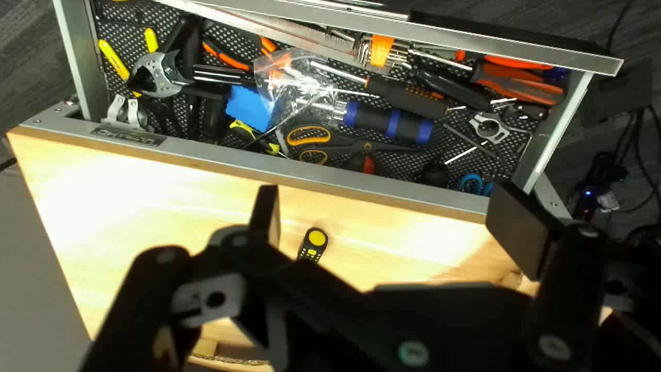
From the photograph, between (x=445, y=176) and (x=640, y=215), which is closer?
(x=445, y=176)

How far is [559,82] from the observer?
1.498ft

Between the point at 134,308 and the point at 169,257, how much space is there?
2.1cm

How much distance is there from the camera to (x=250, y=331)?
109 millimetres

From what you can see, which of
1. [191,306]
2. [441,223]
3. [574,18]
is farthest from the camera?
[574,18]

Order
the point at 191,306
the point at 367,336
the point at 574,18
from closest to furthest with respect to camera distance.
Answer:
the point at 367,336 < the point at 191,306 < the point at 574,18

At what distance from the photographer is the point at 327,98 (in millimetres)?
545

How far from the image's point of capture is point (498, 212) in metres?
0.15

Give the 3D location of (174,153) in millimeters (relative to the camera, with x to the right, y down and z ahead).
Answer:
(-213, -45, 523)

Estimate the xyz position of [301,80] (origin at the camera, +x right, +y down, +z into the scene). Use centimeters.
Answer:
(-4.0, -14.7, 52.8)

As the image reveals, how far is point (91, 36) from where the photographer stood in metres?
0.52

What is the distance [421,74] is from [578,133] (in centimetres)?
112.0

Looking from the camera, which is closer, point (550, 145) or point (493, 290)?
point (493, 290)

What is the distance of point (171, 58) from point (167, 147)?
12.0cm

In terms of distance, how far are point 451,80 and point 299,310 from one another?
1.515ft

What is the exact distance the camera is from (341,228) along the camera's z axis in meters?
0.51

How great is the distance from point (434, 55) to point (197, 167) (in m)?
0.34

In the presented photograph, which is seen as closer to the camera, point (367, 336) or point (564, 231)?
point (367, 336)

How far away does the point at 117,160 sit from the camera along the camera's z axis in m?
0.51

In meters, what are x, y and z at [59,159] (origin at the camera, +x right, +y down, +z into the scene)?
(-0.373, -0.036, 0.526)

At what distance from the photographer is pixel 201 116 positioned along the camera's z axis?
1.904ft

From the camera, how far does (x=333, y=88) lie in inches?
21.05

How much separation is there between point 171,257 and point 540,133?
0.53 meters
